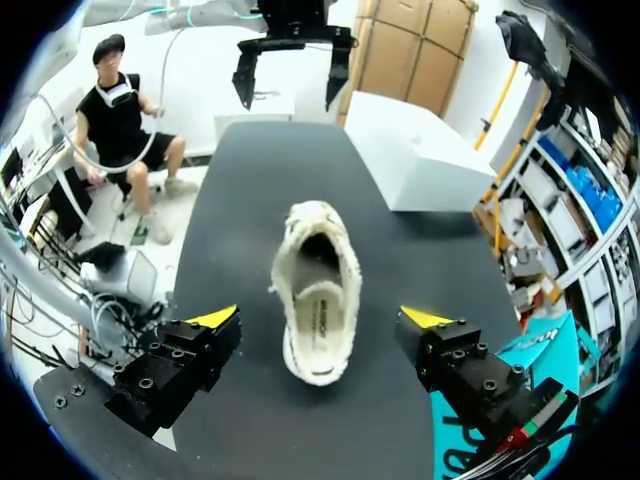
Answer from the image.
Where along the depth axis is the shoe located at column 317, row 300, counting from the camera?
About 25.1 cm
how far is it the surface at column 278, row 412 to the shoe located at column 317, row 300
About 15.6 cm
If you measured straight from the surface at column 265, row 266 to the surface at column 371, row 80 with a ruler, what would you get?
About 133.4 cm
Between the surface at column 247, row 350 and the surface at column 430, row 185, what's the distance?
About 42.3 cm
